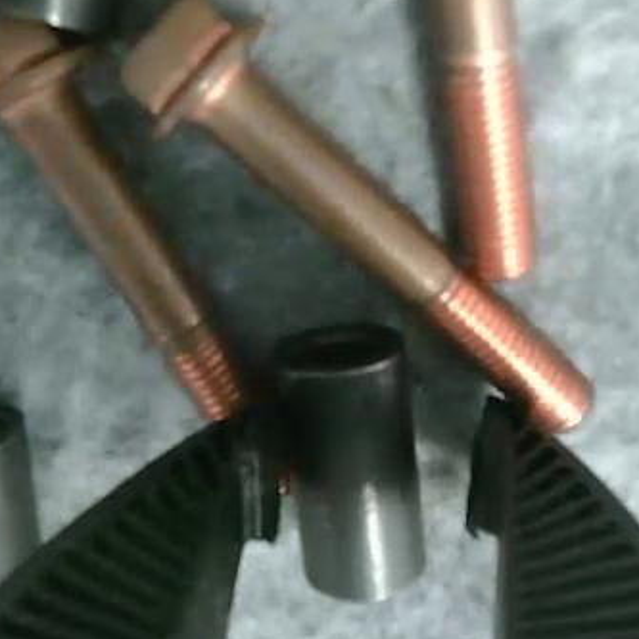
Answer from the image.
So how long's the upright dark sleeve? In centimeters, please. A rough figure will do. Return JSON. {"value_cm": 4}
Compute the depth of the upright dark sleeve in camera coordinates. In centimeters, please. A rough figure will do. Return JSON. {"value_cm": 11}
